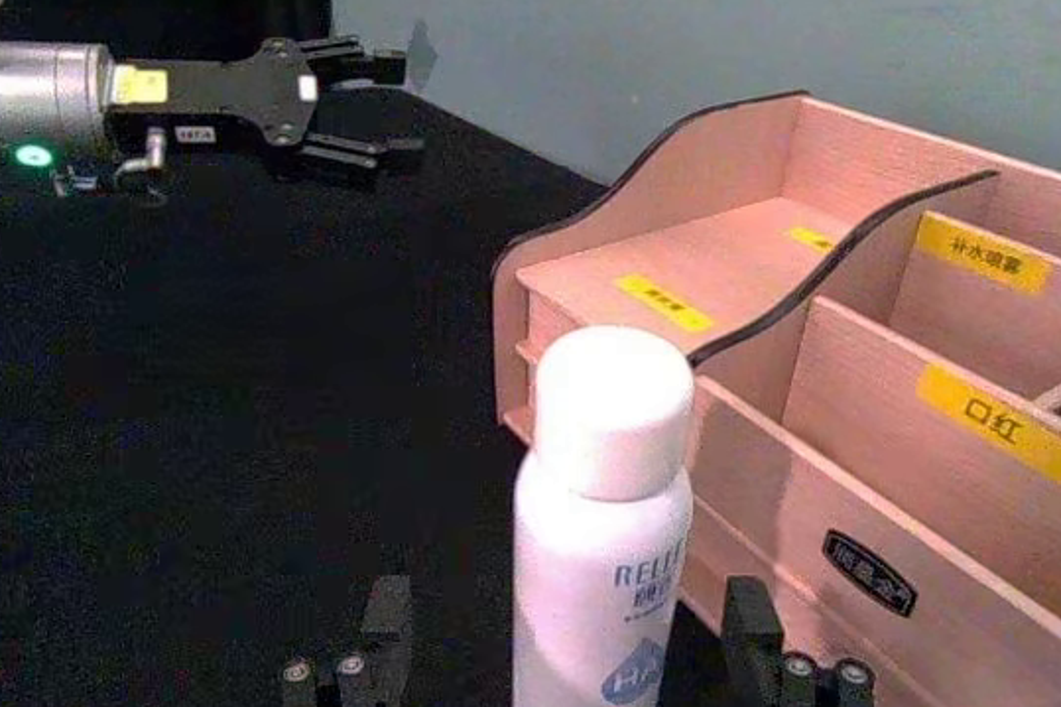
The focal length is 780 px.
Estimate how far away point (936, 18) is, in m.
0.403
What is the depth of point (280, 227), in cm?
57.7
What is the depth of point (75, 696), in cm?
26.1
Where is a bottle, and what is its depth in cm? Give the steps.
Position in the image: (605, 483)
Edges: (514, 541), (683, 542)
Apparent span = sqrt((683 - 514)**2 + (542 - 541)**2) = 169 px
Real span ~ 4.0 cm
Depth = focal length * real span / apparent span = 780 * 4.0 / 169 = 18.5 cm
